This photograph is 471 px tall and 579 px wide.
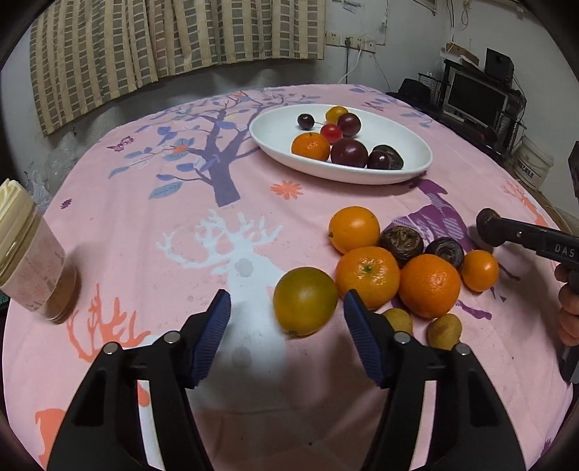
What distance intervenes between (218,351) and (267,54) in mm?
1099

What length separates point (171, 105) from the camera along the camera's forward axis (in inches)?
32.00

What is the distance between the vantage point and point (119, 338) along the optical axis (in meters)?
0.113

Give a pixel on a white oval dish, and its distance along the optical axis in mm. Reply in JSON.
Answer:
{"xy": [275, 134], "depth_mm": 305}

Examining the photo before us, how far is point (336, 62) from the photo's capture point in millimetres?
906

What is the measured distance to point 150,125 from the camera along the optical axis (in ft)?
1.271

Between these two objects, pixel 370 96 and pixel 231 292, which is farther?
pixel 370 96

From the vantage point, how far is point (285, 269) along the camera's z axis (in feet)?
0.530

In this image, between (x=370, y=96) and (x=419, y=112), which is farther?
(x=370, y=96)

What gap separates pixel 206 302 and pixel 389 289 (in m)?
0.120

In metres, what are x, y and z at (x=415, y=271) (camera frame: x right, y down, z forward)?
(0.080, 0.020, 0.120)

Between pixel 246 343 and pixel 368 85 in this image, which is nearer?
pixel 246 343

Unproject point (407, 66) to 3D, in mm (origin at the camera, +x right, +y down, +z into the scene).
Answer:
(788, -1123, 964)

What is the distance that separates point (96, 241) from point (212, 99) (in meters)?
0.493

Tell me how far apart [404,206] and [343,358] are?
16.3 centimetres

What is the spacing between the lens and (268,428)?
8.9cm

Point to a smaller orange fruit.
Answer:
[480, 271]

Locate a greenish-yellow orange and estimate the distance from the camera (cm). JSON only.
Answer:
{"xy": [305, 301], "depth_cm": 11.5}

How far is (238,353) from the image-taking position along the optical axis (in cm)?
12.0

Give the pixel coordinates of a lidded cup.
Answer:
(27, 250)

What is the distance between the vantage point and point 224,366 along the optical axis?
0.113 metres
